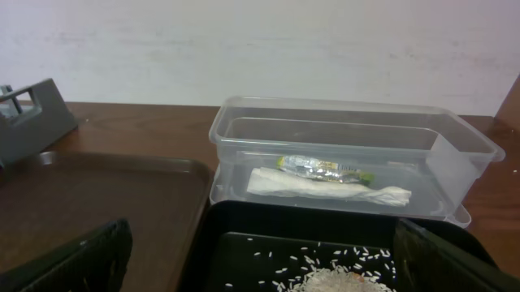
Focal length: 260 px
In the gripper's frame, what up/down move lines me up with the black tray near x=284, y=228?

down by 136 mm

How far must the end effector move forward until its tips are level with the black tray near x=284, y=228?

157 mm

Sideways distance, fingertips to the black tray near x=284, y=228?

right by 29 mm

